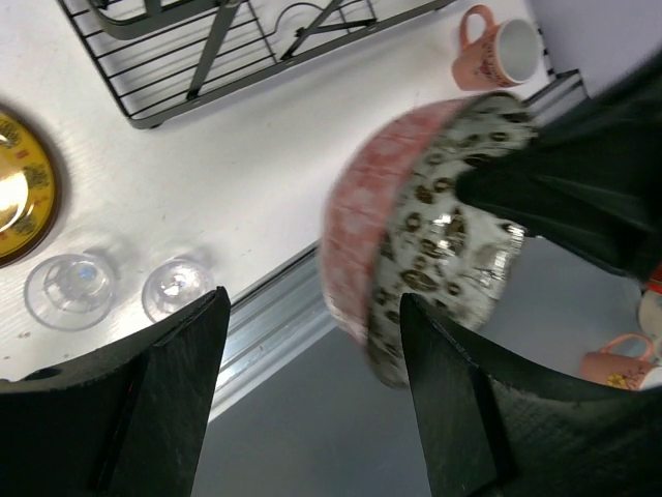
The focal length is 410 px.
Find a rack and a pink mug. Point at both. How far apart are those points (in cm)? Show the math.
Rack: at (182, 64), depth: about 39.0 cm
Pink mug: at (502, 59), depth: about 44.3 cm
Offset in the image plane: about 33.5 cm
Depth offset = 44.3 - 39.0 = 5.3 cm
Total distance = sqrt(offset in the image plane^2 + depth offset^2) = sqrt(33.5^2 + 5.3^2) = 33.9 cm
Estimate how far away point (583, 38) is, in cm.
56.0
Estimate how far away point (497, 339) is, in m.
0.601
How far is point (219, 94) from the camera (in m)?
0.386
